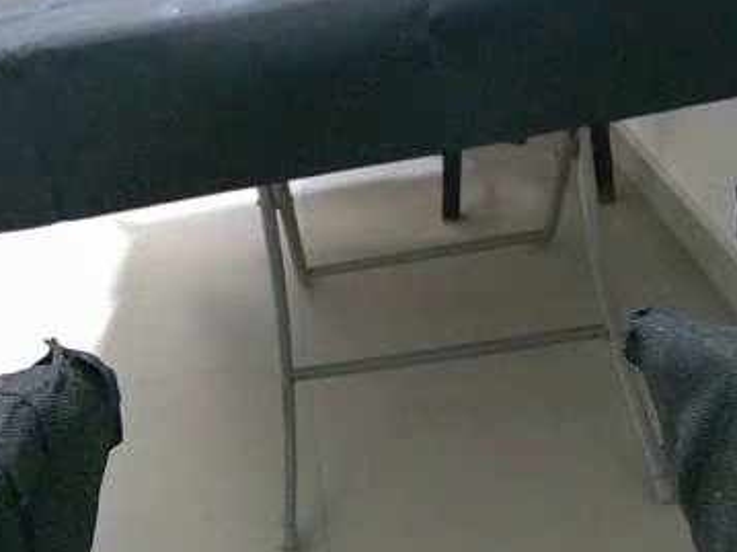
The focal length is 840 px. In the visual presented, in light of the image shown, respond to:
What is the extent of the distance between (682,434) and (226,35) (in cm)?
40.9

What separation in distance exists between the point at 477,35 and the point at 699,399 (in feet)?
1.294

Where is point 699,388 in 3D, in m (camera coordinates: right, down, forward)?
(0.035, 0.012, 0.091)

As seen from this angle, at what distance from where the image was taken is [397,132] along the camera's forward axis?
1.563 ft

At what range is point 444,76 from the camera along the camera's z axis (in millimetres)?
465

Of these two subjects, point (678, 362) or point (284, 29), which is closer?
point (678, 362)

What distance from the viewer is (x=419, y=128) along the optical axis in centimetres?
47.6

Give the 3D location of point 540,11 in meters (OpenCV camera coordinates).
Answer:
(0.092, -0.141, 0.455)

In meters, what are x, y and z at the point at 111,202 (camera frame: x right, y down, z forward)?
(-0.151, -0.044, 0.490)

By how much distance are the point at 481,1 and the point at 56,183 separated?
262mm

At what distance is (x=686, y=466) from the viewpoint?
0.301 ft

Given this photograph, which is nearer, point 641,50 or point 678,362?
point 678,362

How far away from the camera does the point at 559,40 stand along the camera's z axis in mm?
461

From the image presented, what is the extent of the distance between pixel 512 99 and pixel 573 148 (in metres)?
0.726

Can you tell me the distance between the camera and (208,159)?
1.577 ft

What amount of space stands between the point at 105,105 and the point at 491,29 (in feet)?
0.714

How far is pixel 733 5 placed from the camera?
1.506 ft

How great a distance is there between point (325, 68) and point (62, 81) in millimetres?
148

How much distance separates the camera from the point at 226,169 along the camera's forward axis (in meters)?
0.483

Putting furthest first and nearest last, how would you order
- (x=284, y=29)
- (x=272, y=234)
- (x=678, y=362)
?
1. (x=272, y=234)
2. (x=284, y=29)
3. (x=678, y=362)

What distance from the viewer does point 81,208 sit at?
49.1cm

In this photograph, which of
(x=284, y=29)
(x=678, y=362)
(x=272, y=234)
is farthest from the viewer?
(x=272, y=234)
